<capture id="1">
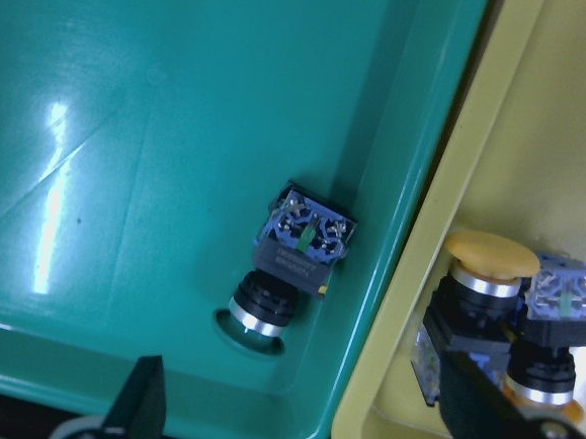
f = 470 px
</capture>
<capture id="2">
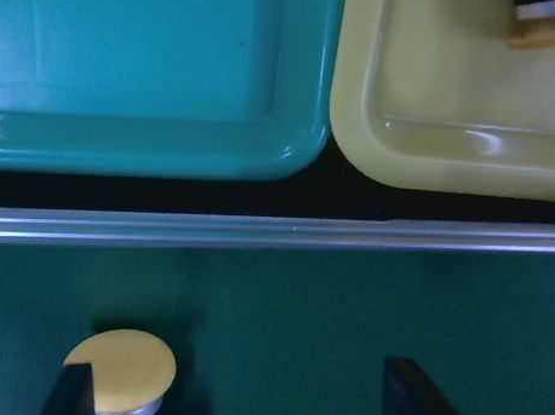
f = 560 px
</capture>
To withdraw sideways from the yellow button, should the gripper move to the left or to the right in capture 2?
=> right
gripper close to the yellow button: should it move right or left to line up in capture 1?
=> right
